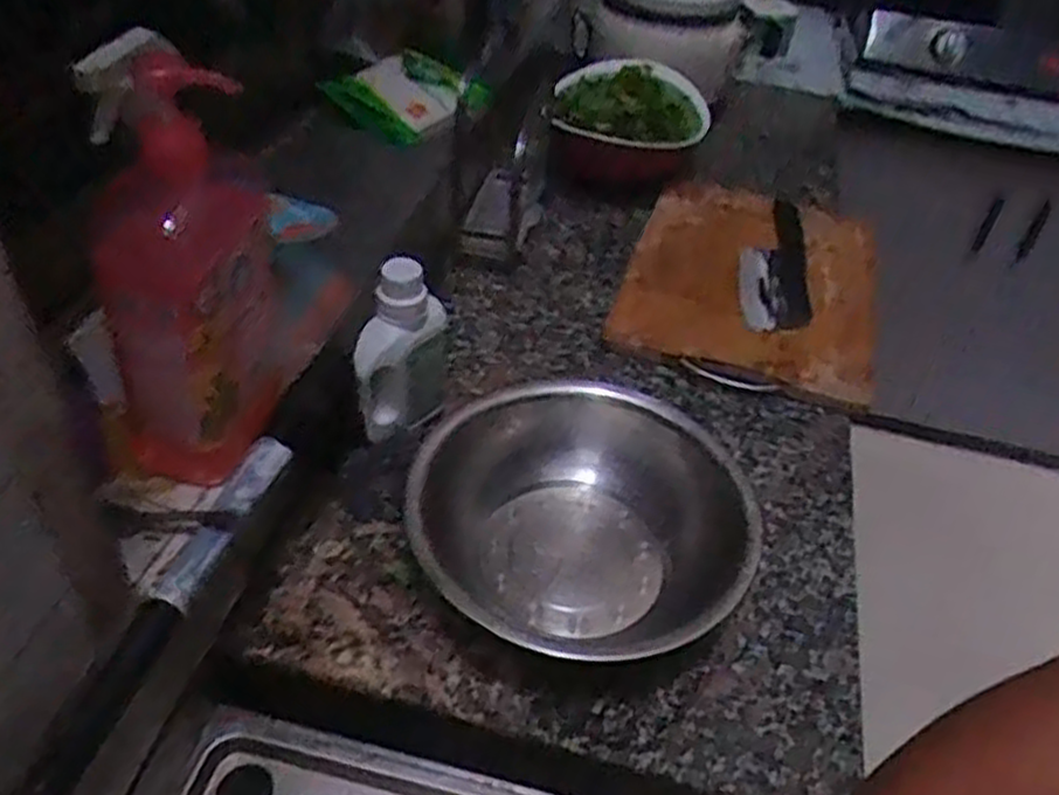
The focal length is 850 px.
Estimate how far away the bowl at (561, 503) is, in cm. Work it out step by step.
Edges: (404, 521), (762, 521)
Real size ≈ 30.1 cm
Size in the image = 762 − 404 = 358 px
Depth = focal length × real size ÷ size in the image = 850 × 30.1 ÷ 358 = 71.5 cm
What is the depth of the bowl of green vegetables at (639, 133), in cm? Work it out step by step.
Edges: (549, 122), (711, 122)
Real size ≈ 23.8 cm
Size in the image = 711 − 549 = 162 px
Depth = focal length × real size ÷ size in the image = 850 × 23.8 ÷ 162 = 124.9 cm
